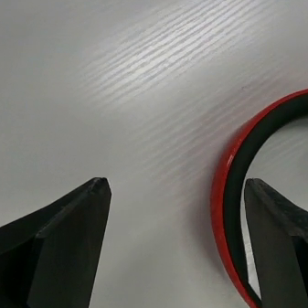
the black-and-red headband at (228,196) camera range = 0.22 metres
the black-and-red headband at (228,196) offset left or right = right 0.03 metres
